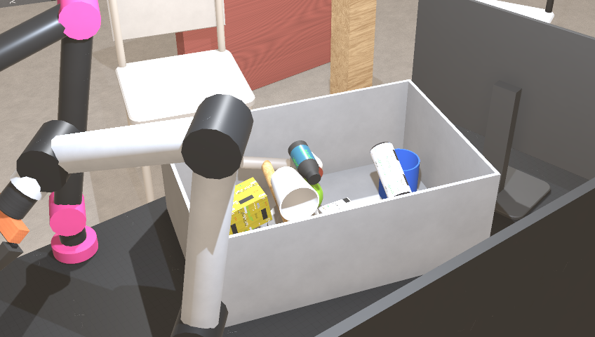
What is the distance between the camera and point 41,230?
2.922 metres

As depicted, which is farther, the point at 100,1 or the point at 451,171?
the point at 100,1

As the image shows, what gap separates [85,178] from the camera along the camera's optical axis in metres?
3.178

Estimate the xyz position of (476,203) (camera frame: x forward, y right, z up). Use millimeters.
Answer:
(1585, 354, -69)

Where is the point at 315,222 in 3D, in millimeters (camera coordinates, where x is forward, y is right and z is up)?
(1465, 33, -98)

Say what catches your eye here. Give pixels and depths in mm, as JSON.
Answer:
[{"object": "can", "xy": [389, 170], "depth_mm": 1731}, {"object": "cup", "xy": [297, 199], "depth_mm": 1660}]

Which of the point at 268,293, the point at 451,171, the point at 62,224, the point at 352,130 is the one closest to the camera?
the point at 268,293

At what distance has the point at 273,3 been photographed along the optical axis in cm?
355.0

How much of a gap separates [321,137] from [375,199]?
19.0cm

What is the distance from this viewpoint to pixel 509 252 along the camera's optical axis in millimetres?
1338

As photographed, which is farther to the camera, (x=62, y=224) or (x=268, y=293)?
(x=62, y=224)

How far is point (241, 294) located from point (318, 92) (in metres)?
2.291

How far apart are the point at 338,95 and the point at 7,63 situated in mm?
741

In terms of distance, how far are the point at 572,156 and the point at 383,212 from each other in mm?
478

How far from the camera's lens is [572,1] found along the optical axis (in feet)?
14.771

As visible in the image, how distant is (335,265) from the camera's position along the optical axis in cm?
154.7

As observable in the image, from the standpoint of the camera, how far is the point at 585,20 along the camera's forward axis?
14.097 feet

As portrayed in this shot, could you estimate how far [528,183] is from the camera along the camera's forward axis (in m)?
1.885
